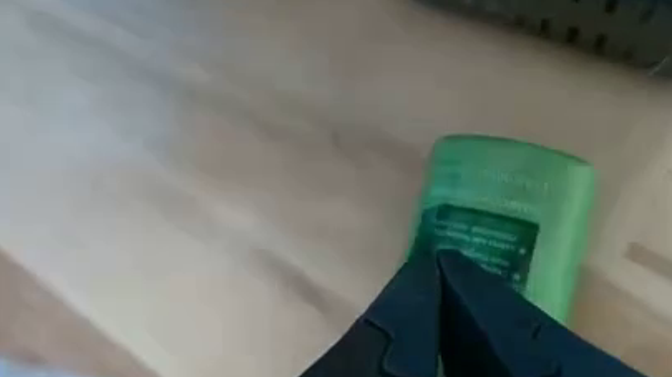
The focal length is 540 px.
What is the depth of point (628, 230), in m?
0.129
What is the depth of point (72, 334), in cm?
15.0
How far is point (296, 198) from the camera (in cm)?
14.8
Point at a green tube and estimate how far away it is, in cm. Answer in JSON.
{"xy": [490, 236], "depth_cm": 11.2}
